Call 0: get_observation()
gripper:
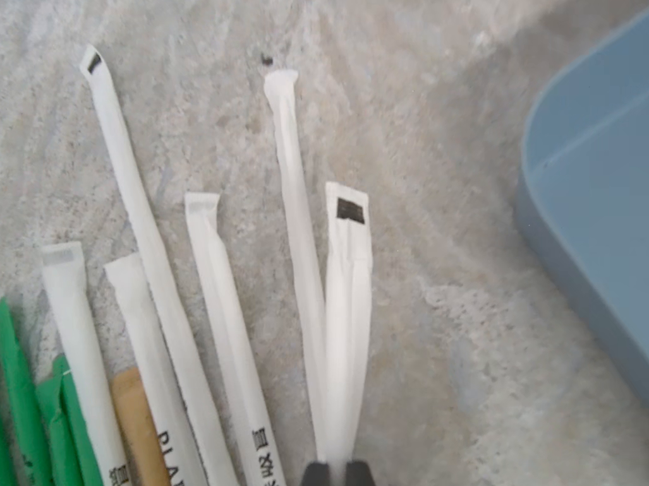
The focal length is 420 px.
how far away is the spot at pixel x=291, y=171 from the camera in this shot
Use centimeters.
15.2
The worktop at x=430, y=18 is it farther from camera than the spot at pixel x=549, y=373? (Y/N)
Y
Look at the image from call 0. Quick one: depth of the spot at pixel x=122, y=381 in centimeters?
15.0
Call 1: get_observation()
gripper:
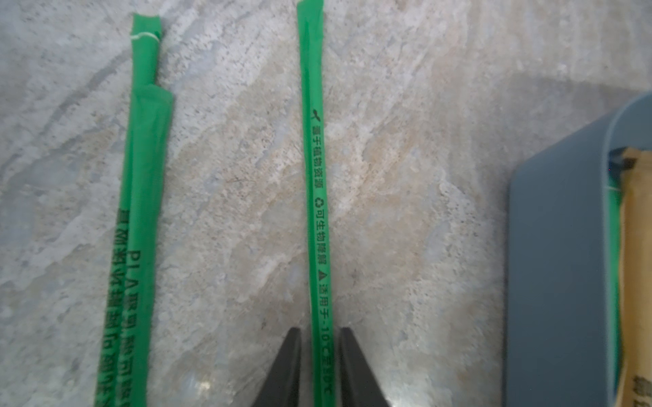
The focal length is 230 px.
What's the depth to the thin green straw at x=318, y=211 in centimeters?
9.8
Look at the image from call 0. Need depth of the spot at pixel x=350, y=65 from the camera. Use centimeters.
15.7
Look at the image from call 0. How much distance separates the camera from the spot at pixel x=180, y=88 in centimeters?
17.2
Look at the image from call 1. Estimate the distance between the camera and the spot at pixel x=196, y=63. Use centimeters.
10.8
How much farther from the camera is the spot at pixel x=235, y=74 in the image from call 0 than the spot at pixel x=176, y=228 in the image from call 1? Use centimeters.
6.8
